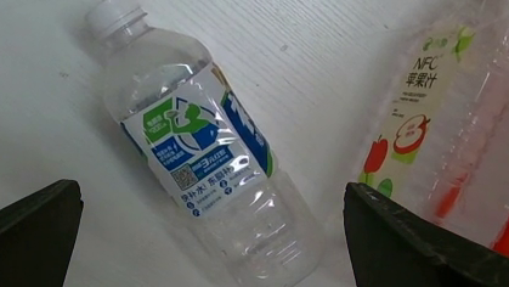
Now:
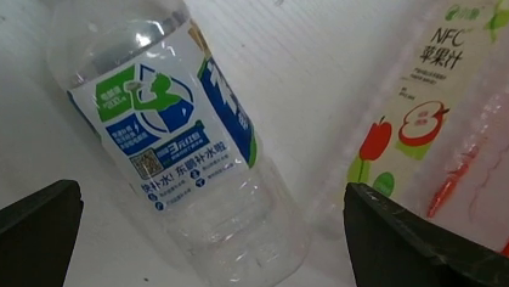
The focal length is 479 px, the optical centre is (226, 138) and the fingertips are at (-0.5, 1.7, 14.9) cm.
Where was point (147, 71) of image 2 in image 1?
[181, 102]
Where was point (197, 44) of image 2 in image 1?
[219, 80]
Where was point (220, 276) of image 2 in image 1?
[250, 274]
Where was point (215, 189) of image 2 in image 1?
[240, 196]
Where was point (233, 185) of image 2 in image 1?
[255, 192]
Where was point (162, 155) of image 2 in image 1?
[196, 168]
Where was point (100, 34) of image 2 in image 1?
[143, 79]
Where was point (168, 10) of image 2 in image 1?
[194, 57]
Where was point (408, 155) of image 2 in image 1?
[402, 161]
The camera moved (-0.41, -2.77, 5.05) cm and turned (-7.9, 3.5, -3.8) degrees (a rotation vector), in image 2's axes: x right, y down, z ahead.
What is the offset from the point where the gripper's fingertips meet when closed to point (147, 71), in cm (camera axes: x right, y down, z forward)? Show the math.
Same point in image 1: (181, 102)
Lens distortion: small
With the camera's turn undone = (181, 102) rotated by (7.9, -3.5, 3.8) degrees = (155, 30)
Disparity in y = 30 - 71 = -41 px
Pixels from centre = 30 - 138 = -108 px
Depth = (focal length * move down - pixels from centre * move ahead) / disparity = (479 * (-2.77) - (-108) * 5.05) / (-41) = (-1326.83 - (-545.4)) / (-41) = -781.43 / (-41) = 19.1 cm
Right of the camera = (x - centre x) * depth / focal length = (147 - 226) * 19.1 / 479 = -3.2 cm
Down from the camera = (y - centre y) * depth / focal length = (71 - 138) * 19.1 / 479 = -2.7 cm
From the fingertips = (right, down, depth) - fingertips = (-3.2, -2.7, 19.1) - (-0.5, 1.7, 14.9) = (-2.7, -4.4, 4.2) cm
If I closed now, would that point be between the fingertips? no
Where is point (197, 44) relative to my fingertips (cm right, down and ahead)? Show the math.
Same point in image 1: (219, 80)
Lens distortion: small
With the camera's turn undone = (219, 80) rotated by (7.9, -3.5, 3.8) degrees = (195, 10)
Disparity in y = 10 - 44 = -34 px
Pixels from centre = 10 - 138 = -128 px
Depth = (focal length * move down - pixels from centre * move ahead) / disparity = (479 * (-2.77) - (-128) * 5.05) / (-34) = (-1326.83 - (-646.4)) / (-34) = -680.43 / (-34) = 20.0 cm
Right of the camera = (x - centre x) * depth / focal length = (197 - 226) * 20.0 / 479 = -1.2 cm
Down from the camera = (y - centre y) * depth / focal length = (44 - 138) * 20.0 / 479 = -3.9 cm
From the fingertips = (right, down, depth) - fingertips = (-1.2, -3.9, 20.0) - (-0.5, 1.7, 14.9) = (-0.7, -5.6, 5.1) cm
If I closed now, would that point be between the fingertips? no
